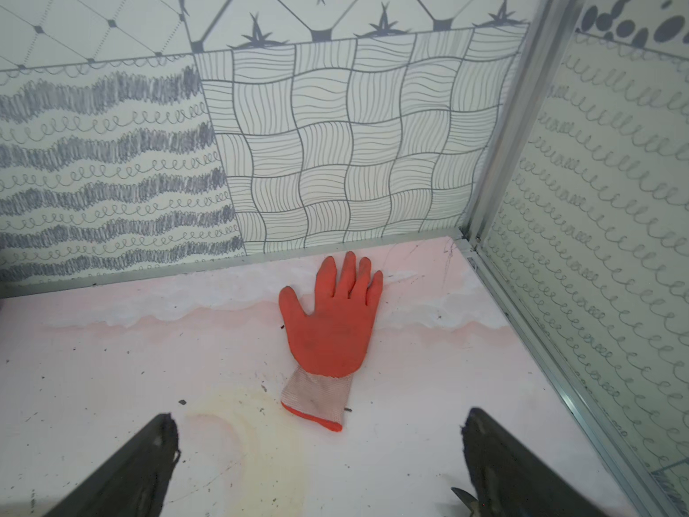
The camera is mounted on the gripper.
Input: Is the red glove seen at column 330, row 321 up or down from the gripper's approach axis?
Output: down
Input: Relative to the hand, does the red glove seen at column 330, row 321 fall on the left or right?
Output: right
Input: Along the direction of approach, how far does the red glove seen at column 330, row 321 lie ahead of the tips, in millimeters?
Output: 237
